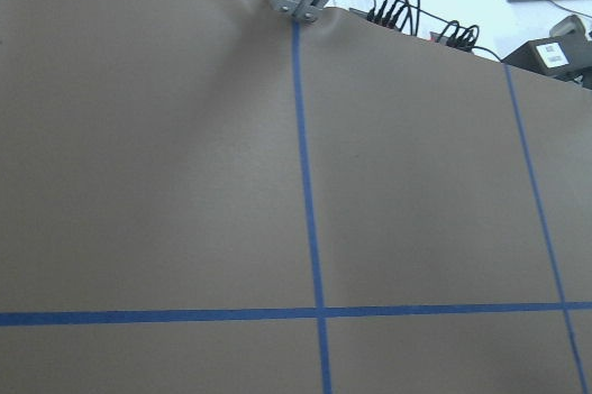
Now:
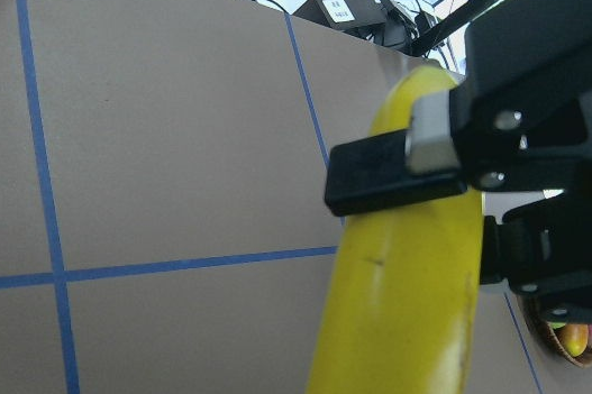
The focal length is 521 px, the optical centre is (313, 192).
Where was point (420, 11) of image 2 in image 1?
out of view
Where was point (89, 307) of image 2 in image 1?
[342, 341]
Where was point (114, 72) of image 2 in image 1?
[362, 130]
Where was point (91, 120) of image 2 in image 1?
[345, 174]
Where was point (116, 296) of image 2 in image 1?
[362, 334]
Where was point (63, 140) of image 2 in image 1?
[325, 192]
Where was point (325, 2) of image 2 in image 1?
[538, 48]
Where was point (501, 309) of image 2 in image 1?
out of view
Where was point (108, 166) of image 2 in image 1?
[357, 216]
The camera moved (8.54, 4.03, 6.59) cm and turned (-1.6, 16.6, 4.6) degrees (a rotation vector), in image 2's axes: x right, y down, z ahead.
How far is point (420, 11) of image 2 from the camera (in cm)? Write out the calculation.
Same point in image 1: out of view, so can't triangulate
Depth ≈ 141.1 cm
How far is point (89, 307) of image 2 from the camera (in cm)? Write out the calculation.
Same point in image 1: (342, 341)
Lens distortion: small
With the camera's turn undone = (342, 341) rotated by (1.6, -16.6, -4.6) degrees = (201, 332)
Shift in x = 201 - 89 = 112 px
Pixels from centre = 201 - 313 = -112 px
Depth = (focal length × move right - pixels from centre × move ahead) / shift = (521 × 8.54 - (-112) × 6.59) / 112 = (4449.34 - (-738.08)) / 112 = 5187.42 / 112 = 46.3 cm
